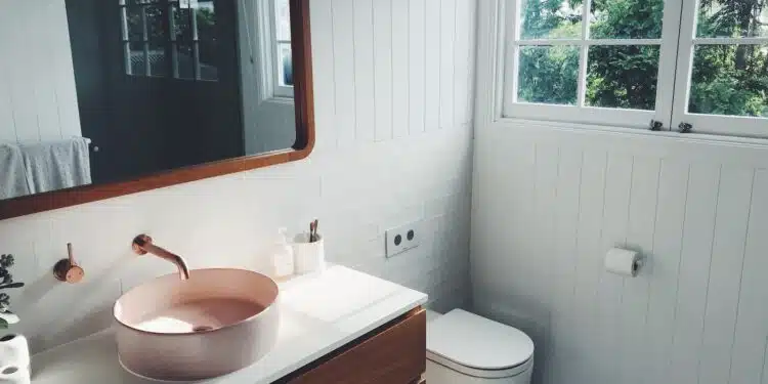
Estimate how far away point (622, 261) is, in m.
2.188
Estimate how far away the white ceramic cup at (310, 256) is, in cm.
183.6
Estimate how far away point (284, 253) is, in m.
1.812
